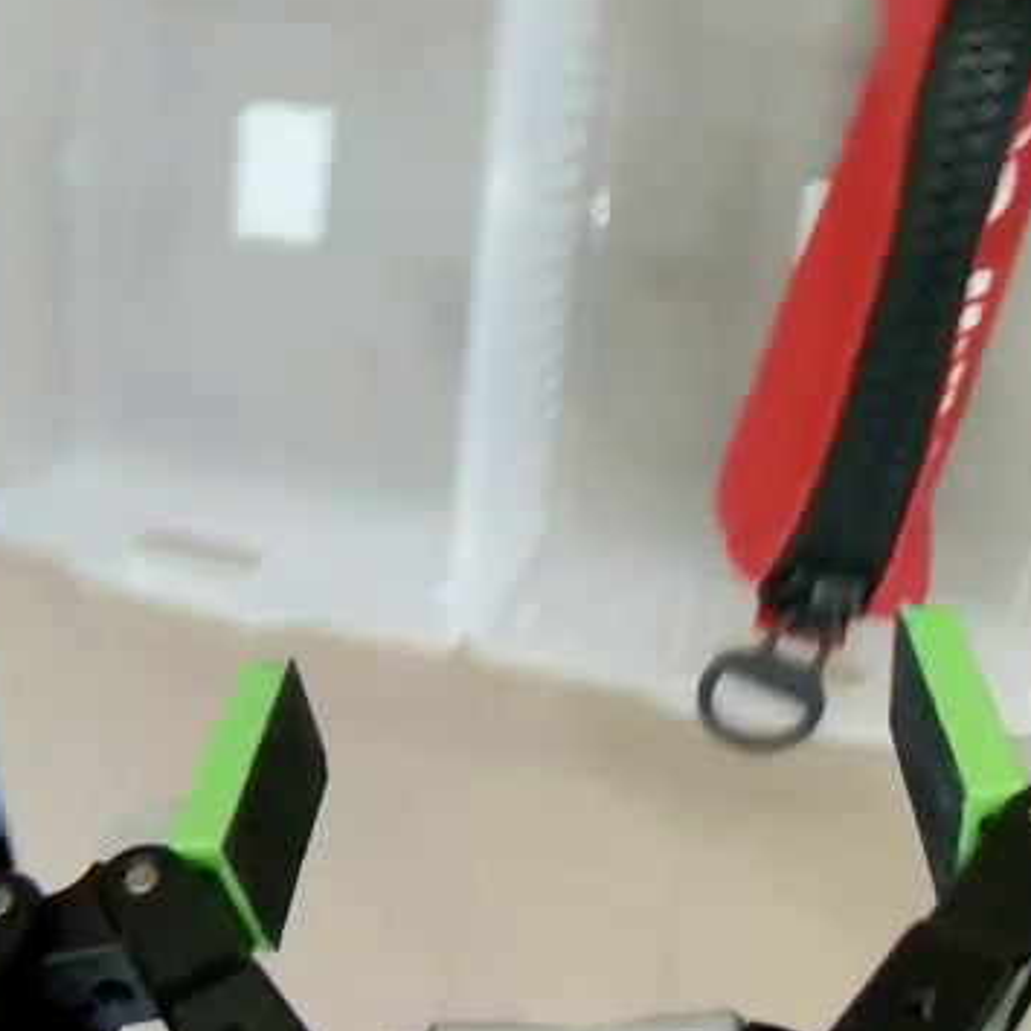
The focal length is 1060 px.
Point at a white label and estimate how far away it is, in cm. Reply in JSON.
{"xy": [280, 146], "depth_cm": 38.6}
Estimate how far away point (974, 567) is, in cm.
36.8
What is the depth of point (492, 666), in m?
0.423
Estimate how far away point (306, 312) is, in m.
0.400
